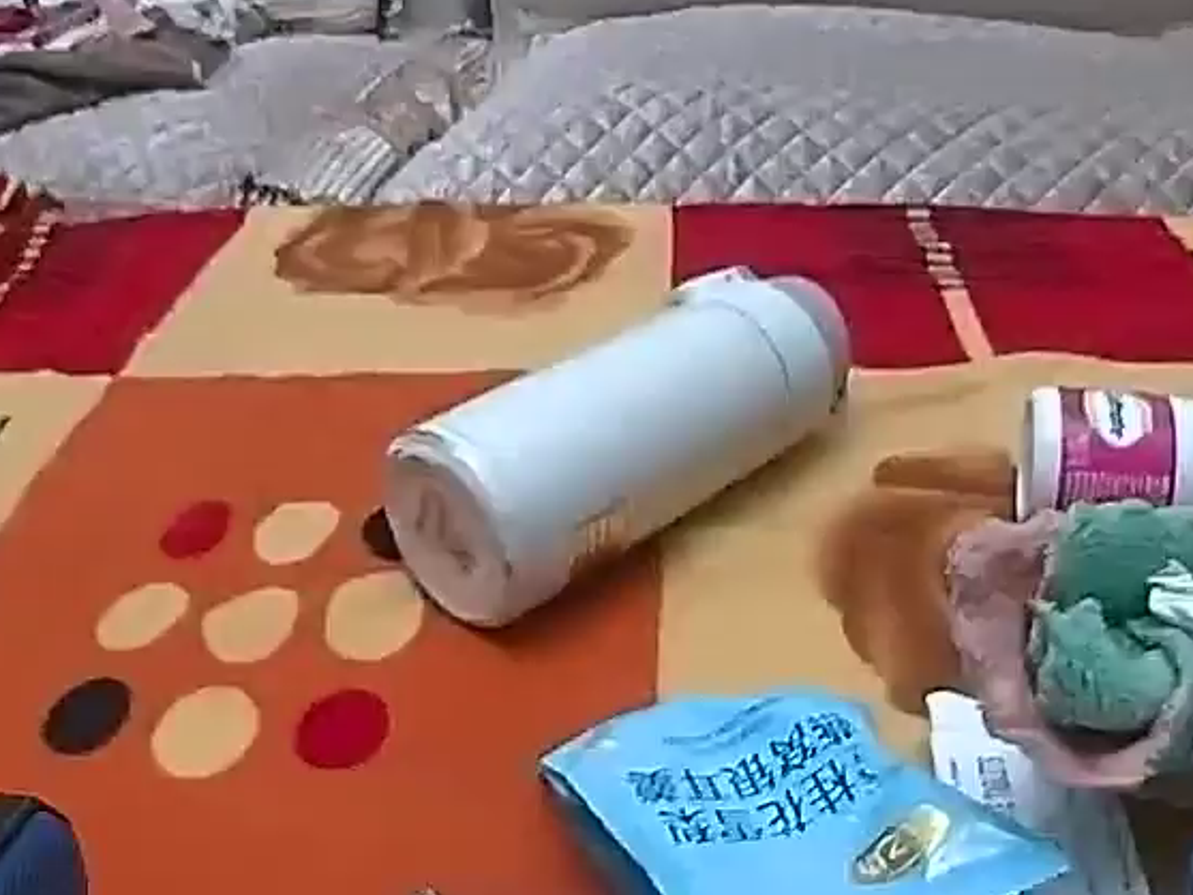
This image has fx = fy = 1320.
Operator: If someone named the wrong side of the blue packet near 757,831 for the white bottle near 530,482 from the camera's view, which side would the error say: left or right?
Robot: Right.
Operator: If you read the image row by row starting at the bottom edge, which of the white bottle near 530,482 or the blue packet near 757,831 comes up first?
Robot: The blue packet.
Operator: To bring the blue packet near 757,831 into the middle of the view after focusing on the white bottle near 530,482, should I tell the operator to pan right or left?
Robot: Right.
